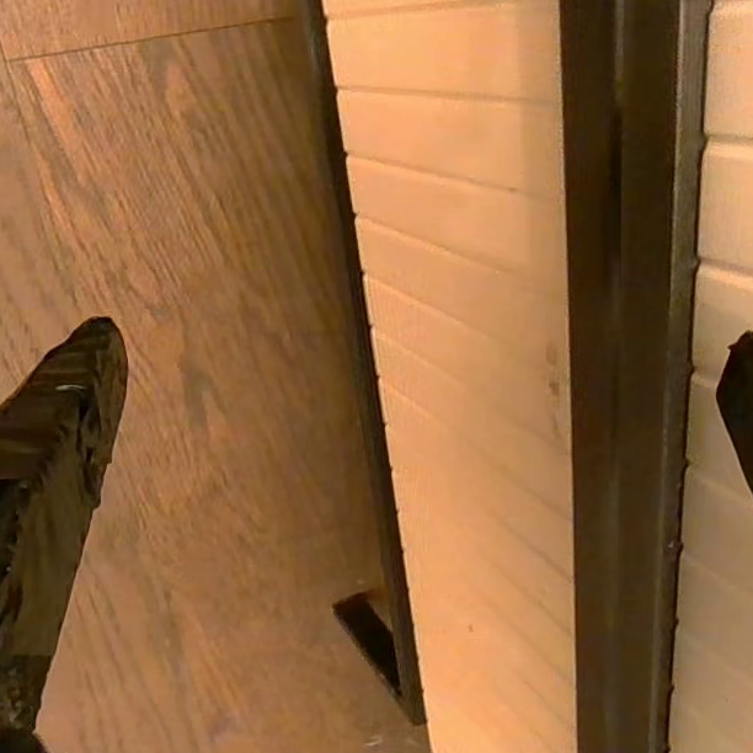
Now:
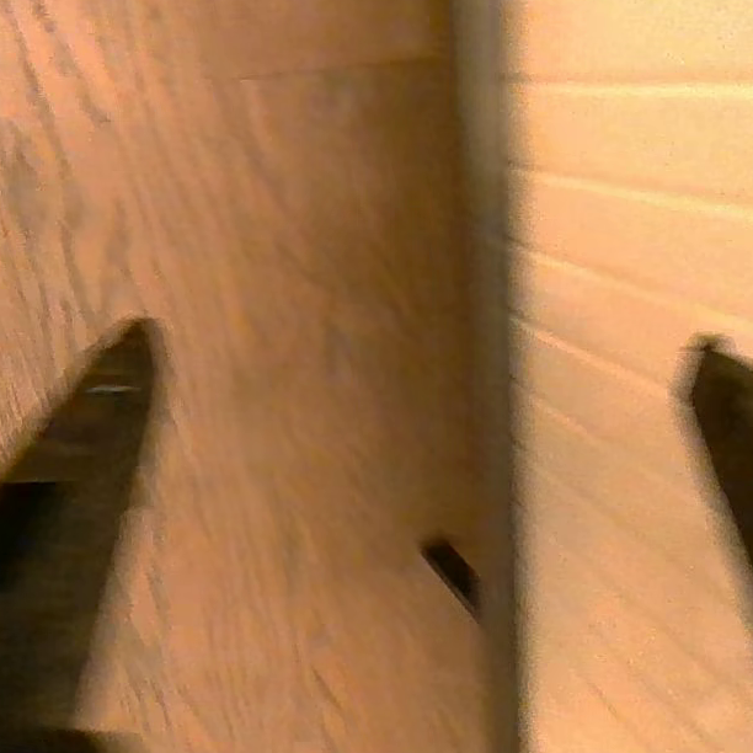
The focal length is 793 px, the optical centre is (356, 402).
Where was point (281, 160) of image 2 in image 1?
[96, 164]
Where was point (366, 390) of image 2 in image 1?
[245, 439]
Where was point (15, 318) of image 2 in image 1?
out of view
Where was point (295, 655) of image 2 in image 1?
[195, 748]
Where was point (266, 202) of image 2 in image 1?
[82, 220]
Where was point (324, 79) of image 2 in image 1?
[142, 52]
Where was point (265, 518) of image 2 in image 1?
[135, 603]
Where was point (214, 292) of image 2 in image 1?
[27, 341]
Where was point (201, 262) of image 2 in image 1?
[2, 306]
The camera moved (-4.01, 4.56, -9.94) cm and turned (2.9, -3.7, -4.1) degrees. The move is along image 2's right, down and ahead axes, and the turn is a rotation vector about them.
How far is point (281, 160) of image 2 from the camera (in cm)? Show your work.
Same point in image 1: (96, 164)
Lens distortion: small
Corrected for the turn = (96, 164) rotated by (-2.9, 3.7, 4.1) degrees = (170, 195)
Parallax in x = 170 − 281 = -111 px
Pixels from centre = 170 − 356 = -186 px
Depth = (focal length × move right − pixels from centre × move ahead) / parallax = (793 × (-4.01) − (-186) × (-9.94)) / (-111) = (-3179.93 − 1848.84) / (-111) = -5028.77 / (-111) = 45.3 cm
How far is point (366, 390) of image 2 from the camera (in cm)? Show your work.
Same point in image 1: (245, 439)
Lens distortion: small
Corrected for the turn = (245, 439) rotated by (-2.9, 3.7, 4.1) degrees = (293, 473)
Parallax in y = 473 − 390 = 83 px
Pixels from centre = 473 − 402 = 71 px
Depth = (focal length × move down − pixels from centre × move ahead) / parallax = (793 × 4.56 − 71 × (-9.94)) / 83 = (3616.08 − (-705.74)) / 83 = 4321.82 / 83 = 52.1 cm
